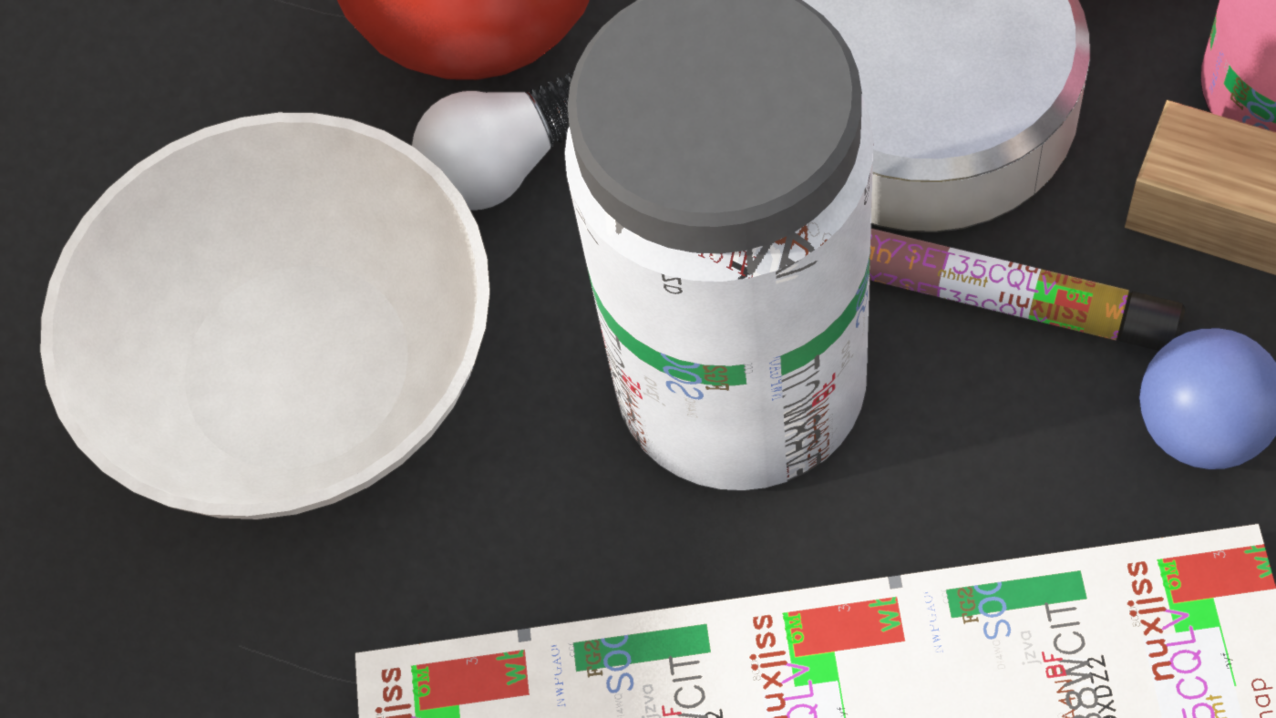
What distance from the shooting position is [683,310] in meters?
0.439

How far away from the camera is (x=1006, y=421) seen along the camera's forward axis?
0.533 metres

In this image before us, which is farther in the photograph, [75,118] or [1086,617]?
[75,118]

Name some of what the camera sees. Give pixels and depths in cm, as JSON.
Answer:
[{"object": "ball", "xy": [1210, 398], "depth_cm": 49.5}, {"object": "bowl", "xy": [265, 315], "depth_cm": 56.1}]

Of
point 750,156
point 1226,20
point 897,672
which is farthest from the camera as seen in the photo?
point 1226,20

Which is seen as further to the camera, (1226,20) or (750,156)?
(1226,20)

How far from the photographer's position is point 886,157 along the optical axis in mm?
531

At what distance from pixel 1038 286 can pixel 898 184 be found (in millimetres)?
45

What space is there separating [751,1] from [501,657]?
17.5 centimetres

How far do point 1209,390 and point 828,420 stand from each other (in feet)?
0.299

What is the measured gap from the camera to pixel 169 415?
0.545 m

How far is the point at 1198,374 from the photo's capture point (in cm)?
49.7

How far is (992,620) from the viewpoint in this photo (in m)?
0.498

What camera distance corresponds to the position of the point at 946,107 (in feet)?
1.757

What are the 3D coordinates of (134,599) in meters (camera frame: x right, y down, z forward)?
(-0.130, 0.062, 0.532)

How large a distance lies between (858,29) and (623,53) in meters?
0.138

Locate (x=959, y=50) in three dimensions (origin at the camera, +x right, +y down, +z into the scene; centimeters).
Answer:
(8.5, -8.1, 54.3)

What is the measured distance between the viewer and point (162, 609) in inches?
20.87
